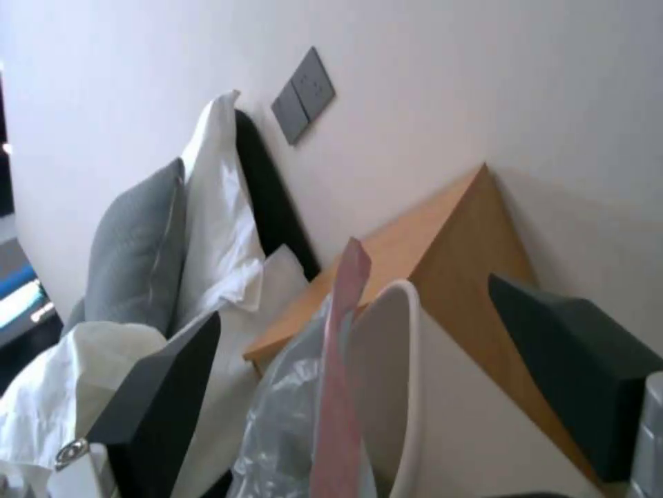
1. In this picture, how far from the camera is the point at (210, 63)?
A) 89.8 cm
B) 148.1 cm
A
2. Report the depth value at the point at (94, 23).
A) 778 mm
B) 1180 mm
B
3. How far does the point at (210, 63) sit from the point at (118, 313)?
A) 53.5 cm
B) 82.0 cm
A
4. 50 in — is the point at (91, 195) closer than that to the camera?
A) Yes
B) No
B
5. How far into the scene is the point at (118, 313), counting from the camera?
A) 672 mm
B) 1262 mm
A
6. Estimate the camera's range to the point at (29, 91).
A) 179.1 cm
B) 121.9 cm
A
